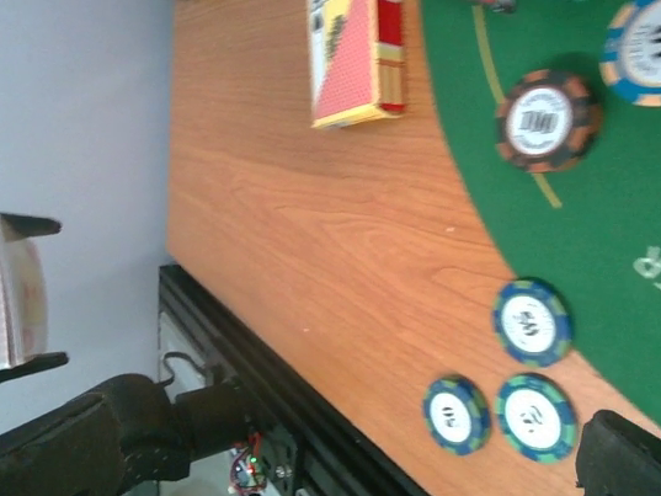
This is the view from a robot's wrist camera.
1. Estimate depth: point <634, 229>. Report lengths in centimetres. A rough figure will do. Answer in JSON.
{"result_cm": 17}
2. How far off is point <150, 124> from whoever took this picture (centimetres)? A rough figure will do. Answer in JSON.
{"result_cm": 63}
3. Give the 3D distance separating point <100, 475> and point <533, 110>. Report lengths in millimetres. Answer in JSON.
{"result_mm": 187}
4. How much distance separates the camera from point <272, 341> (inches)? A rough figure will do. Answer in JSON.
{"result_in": 17}
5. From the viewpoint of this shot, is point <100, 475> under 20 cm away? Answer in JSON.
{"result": true}
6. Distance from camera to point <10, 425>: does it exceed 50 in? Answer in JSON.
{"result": false}
